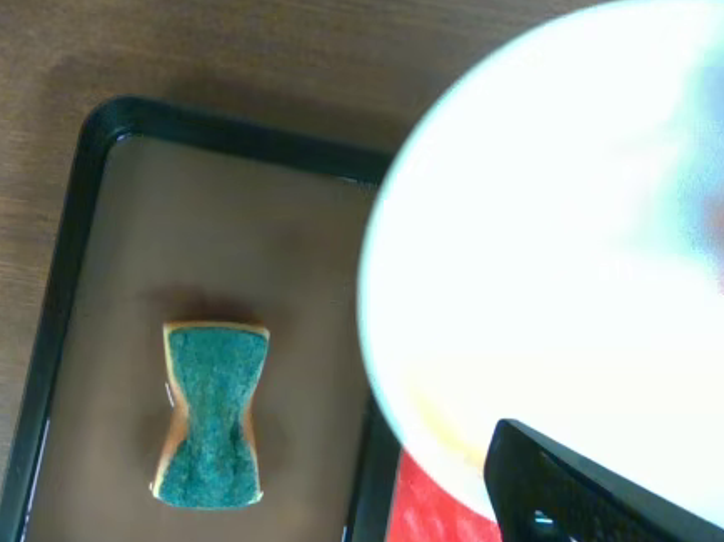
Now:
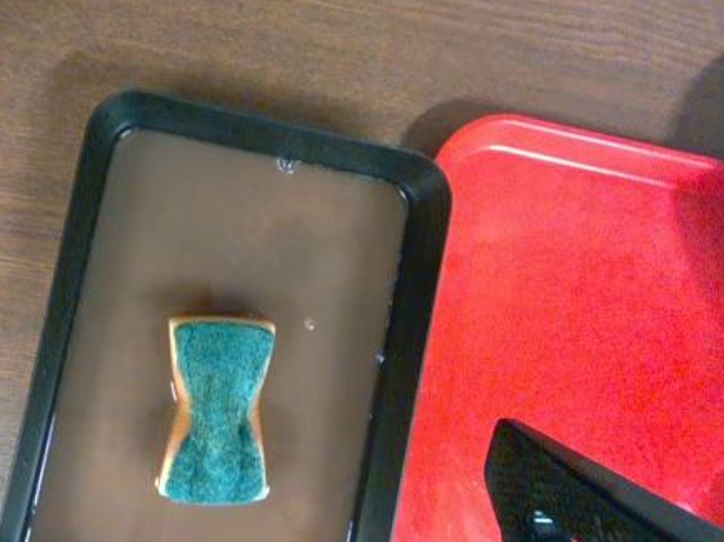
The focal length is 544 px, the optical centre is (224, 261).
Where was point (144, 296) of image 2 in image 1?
[138, 301]
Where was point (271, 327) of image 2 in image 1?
[264, 333]
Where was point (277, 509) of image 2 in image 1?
[272, 513]
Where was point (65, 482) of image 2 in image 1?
[59, 488]
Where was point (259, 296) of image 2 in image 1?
[253, 301]
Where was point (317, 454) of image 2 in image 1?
[311, 457]
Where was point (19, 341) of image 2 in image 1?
[12, 346]
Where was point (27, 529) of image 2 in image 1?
[21, 534]
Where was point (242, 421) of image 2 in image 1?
[234, 425]
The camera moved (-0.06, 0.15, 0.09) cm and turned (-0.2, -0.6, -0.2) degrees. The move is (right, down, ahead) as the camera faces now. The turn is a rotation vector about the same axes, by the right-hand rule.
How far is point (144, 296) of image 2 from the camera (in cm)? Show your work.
Match in image 1: (138, 301)
Lens distortion: small
Corrected for the turn = (138, 301) rotated by (0.2, 0.6, 0.2) degrees = (144, 299)
Shift in y = 299 - 296 = 3 px, too small to triangulate
Estimated depth: about 29.9 cm
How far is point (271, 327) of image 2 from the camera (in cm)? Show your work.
Match in image 1: (264, 333)
Lens distortion: small
Corrected for the turn = (264, 333) rotated by (0.2, 0.6, 0.2) degrees = (269, 331)
Shift in y = 331 - 327 = 4 px, too small to triangulate
Estimated depth: about 28.1 cm
